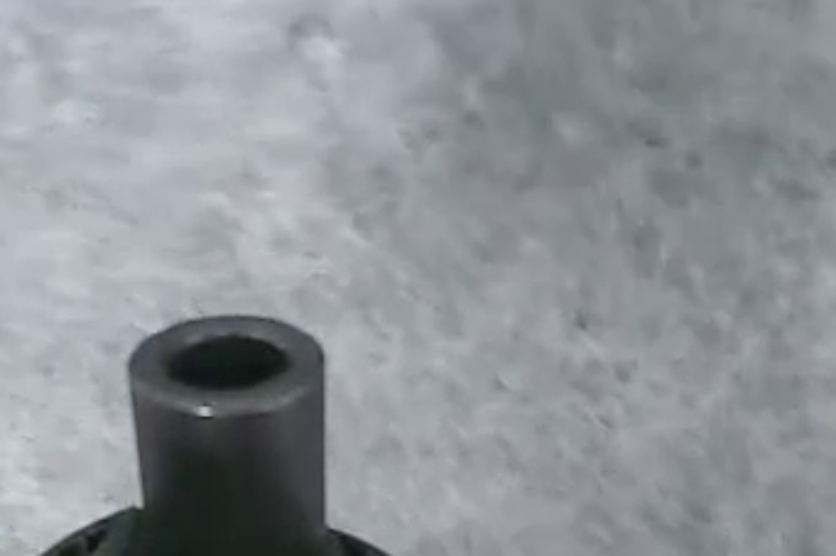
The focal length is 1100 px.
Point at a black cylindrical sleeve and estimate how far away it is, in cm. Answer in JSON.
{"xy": [224, 481], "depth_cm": 10.8}
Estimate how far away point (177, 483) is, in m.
0.11
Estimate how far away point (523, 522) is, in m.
0.22
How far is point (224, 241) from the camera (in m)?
0.23
